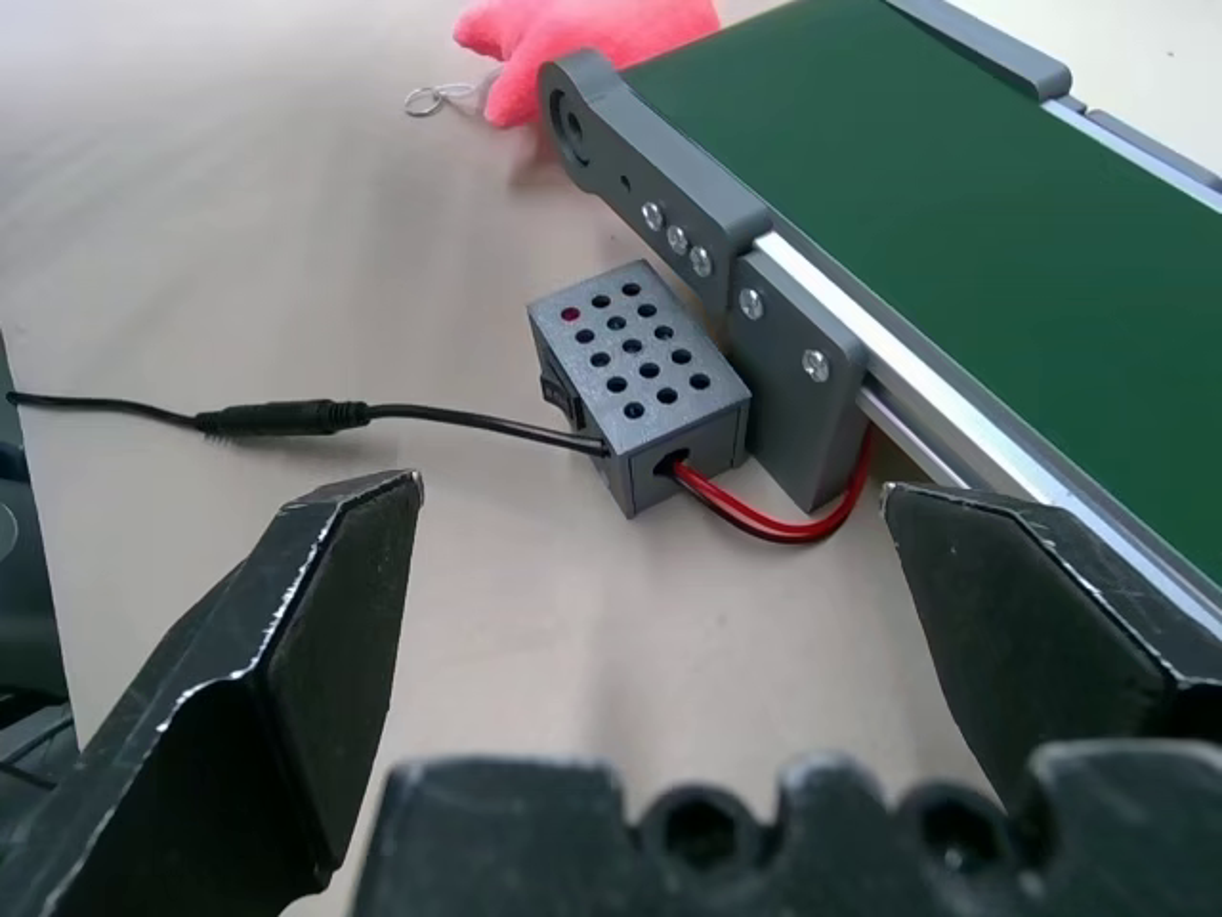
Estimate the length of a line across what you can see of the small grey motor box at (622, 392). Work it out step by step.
Actual span ≈ 4.3 cm
Endpoints: (573, 426), (705, 335)
Span in the image = √((705 - 573)² + (426 - 335)²) = 160 px
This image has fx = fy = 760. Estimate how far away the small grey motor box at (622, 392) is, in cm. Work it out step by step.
Depth = focal length · actual span / span in the image = 760 · 4.3 / 160 = 20.4 cm
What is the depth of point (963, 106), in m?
0.195
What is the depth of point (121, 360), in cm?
25.3
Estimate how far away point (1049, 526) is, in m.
0.074
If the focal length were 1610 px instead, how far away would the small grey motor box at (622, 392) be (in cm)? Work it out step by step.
Depth = focal length · actual span / span in the image = 1610 · 4.3 / 160 = 43.3 cm
